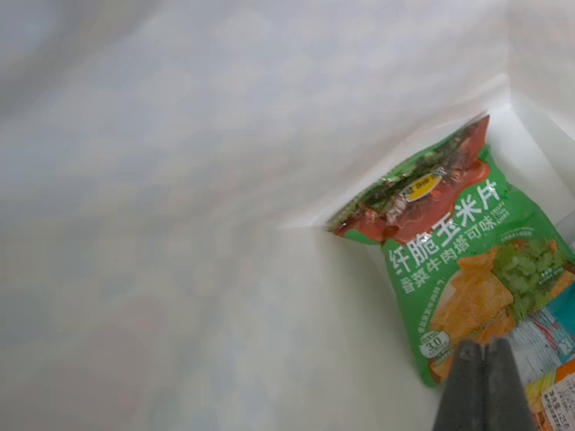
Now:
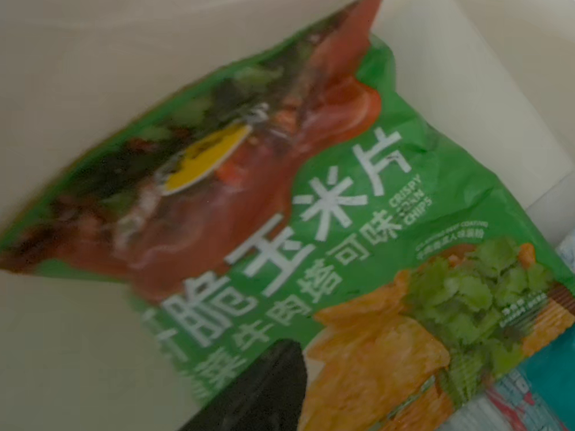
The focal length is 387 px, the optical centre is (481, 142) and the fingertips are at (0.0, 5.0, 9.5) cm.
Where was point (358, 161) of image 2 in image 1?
[478, 193]
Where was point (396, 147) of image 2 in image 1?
[494, 188]
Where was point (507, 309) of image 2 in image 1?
[543, 273]
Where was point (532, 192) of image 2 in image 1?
[559, 215]
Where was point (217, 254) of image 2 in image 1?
[428, 225]
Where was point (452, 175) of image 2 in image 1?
[517, 203]
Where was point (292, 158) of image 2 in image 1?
[457, 189]
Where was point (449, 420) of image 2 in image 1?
[512, 331]
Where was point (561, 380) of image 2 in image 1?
[570, 312]
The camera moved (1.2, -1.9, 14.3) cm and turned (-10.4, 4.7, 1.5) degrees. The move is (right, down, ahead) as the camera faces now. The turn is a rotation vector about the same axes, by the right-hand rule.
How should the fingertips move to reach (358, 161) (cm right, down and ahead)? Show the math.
Same point in image 1: (478, 193)
Lens distortion: small
Without the rotation = (478, 193) rotated by (10.4, -4.7, -1.5) degrees = (447, 123)
Shift in x = 447 - 358 = 89 px
Pixels from centre = 447 - 481 = -34 px
Depth = (focal length * move right - pixels from centre * move ahead) / shift = (387 * 1.2 - (-34) * 14.3) / 89 = (464.4 - (-486.2)) / 89 = 950.6 / 89 = 10.7 cm
Right of the camera = (x - centre x) * depth / focal length = (358 - 481) * 10.7 / 387 = -3.4 cm
Down from the camera = (y - centre y) * depth / focal length = (161 - 142) * 10.7 / 387 = 0.5 cm
Offset = (right, down, depth) - fingertips = (-3.4, 0.5, 10.7) - (0.0, 5.0, 9.5) = (-3.4, -4.5, 1.2) cm
Would the fingertips close on that exact spot? no
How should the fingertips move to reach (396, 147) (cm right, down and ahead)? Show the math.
Same point in image 1: (494, 188)
Lens distortion: small
Without the rotation = (494, 188) rotated by (10.4, -4.7, -1.5) degrees = (462, 118)
Shift in x = 462 - 396 = 66 px
Pixels from centre = 462 - 481 = -19 px
Depth = (focal length * move right - pixels from centre * move ahead) / shift = (387 * 1.2 - (-19) * 14.3) / 66 = (464.4 - (-271.7)) / 66 = 736.1 / 66 = 11.2 cm
Right of the camera = (x - centre x) * depth / focal length = (396 - 481) * 11.2 / 387 = -2.5 cm
Down from the camera = (y - centre y) * depth / focal length = (147 - 142) * 11.2 / 387 = 0.1 cm
Offset = (right, down, depth) - fingertips = (-2.5, 0.1, 11.2) - (0.0, 5.0, 9.5) = (-2.5, -4.9, 1.7) cm
Would the fingertips close on that exact spot? no
